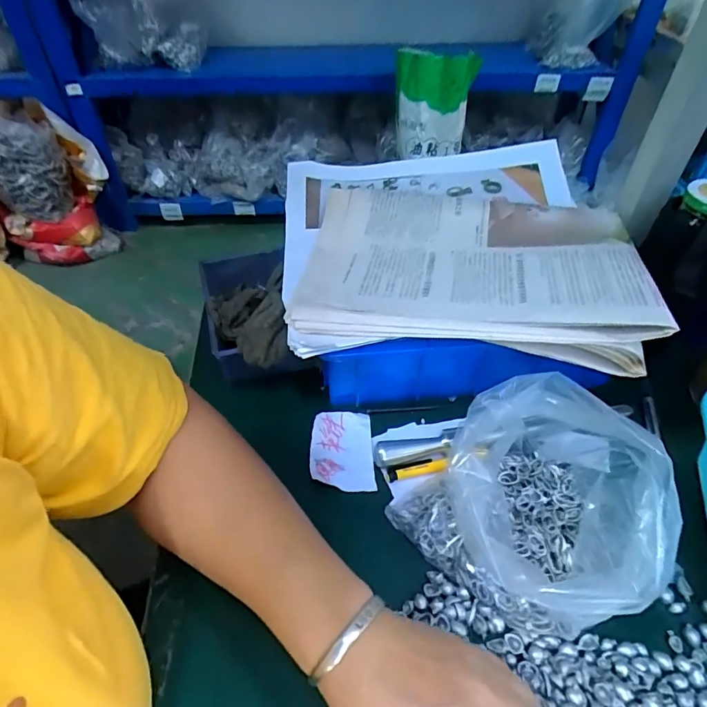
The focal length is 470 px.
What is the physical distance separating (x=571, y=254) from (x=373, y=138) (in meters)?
1.676

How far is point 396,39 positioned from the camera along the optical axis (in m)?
1.853

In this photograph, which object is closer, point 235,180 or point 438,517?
point 438,517

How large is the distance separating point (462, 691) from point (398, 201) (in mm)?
403

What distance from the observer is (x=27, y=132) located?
5.942 feet

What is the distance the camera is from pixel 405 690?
22.4 cm

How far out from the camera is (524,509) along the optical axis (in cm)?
33.4

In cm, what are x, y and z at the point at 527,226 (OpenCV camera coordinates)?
(16.7, -12.2, 44.6)

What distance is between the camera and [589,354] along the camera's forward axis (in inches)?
13.54

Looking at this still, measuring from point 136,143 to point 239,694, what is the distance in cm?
269.1

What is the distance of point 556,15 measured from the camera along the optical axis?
4.470ft

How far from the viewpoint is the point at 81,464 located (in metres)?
0.225

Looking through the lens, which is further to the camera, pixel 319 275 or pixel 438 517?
pixel 319 275

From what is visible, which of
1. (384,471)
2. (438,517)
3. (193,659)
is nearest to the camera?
(193,659)

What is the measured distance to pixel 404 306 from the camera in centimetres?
36.8

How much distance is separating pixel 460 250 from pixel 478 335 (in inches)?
4.14

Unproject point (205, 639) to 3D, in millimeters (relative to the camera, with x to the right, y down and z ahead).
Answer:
(-96, 185, 302)

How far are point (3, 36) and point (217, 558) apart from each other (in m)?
2.495

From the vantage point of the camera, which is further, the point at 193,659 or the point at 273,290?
the point at 273,290

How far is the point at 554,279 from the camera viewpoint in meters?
0.366

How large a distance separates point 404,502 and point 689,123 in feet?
1.228

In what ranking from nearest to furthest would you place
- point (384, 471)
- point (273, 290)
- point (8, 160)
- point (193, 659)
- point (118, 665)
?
point (118, 665) < point (193, 659) < point (384, 471) < point (273, 290) < point (8, 160)

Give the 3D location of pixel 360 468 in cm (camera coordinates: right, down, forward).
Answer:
(0.5, 9.5, 38.7)
